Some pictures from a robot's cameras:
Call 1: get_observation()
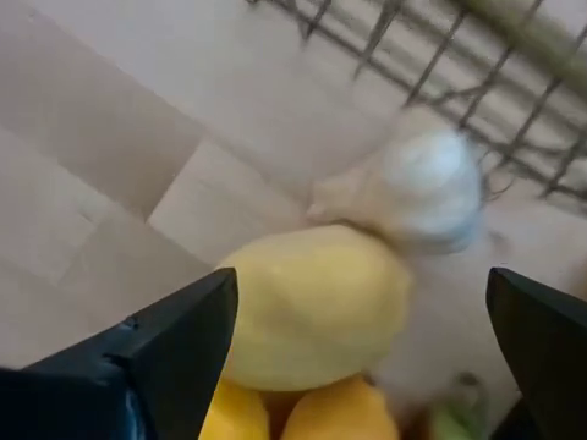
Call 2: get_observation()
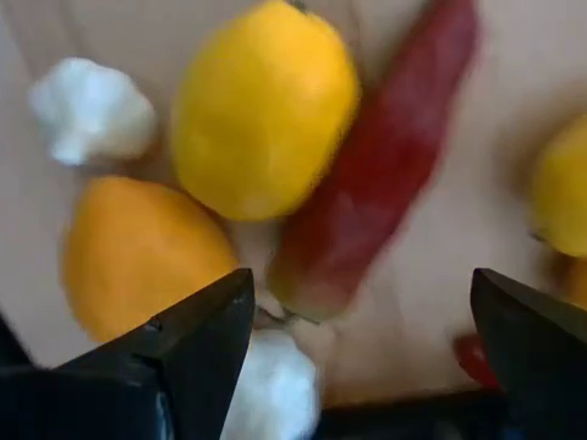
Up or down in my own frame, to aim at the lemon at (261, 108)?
Up.
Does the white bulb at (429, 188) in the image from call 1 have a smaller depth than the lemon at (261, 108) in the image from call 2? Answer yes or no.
No.
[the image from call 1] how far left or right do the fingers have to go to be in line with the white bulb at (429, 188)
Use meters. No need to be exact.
Right 0.02 m.
